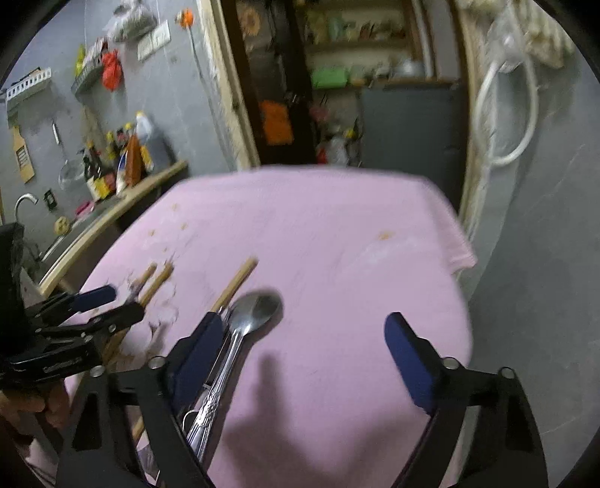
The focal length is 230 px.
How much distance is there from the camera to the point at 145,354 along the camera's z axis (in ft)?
0.505

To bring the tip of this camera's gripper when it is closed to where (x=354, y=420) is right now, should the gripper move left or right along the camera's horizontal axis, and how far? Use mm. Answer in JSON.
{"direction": "right", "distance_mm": 28}

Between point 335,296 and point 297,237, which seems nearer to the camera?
point 335,296

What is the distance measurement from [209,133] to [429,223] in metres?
0.688

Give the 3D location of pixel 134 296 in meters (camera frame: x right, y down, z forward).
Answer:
(-0.193, 0.050, 0.212)

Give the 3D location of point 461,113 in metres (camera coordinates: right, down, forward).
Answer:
(0.646, -0.562, 0.632)

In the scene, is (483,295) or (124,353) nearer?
(124,353)

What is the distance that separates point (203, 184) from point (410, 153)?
81.3 centimetres

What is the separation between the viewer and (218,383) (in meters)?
0.128

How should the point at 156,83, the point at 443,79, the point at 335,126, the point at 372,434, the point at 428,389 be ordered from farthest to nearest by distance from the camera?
the point at 335,126 → the point at 443,79 → the point at 156,83 → the point at 372,434 → the point at 428,389

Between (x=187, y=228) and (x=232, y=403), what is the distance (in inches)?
9.69

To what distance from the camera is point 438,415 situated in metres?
0.047

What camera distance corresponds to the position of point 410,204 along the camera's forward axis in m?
0.250

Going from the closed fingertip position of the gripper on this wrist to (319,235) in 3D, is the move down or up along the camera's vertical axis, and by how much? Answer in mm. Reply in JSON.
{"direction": "up", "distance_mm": 55}

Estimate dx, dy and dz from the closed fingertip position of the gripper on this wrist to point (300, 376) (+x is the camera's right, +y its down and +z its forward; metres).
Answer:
(-0.002, 0.041, 0.001)

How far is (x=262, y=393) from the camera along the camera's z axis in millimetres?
124

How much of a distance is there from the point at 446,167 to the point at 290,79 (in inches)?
40.32

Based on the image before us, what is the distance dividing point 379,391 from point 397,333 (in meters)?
0.048

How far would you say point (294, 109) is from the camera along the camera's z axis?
47.10 inches

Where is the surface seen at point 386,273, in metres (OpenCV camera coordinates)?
(0.070, 0.016, 0.181)

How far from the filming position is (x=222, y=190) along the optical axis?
347mm

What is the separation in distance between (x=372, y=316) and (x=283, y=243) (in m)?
0.118

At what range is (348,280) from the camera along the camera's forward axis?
0.602ft

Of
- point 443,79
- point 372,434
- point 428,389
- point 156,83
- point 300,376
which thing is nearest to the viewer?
point 428,389

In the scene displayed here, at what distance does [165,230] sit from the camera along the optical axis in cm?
30.5

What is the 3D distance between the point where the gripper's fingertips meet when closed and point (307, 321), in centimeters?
3.5
